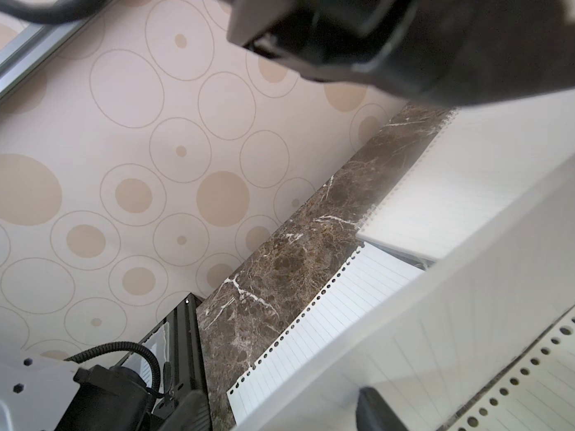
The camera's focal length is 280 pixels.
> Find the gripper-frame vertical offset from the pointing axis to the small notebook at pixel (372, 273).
Down: 0.085 m.
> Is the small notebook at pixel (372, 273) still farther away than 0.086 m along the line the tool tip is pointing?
Yes.
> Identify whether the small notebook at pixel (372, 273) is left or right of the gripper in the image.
Right.
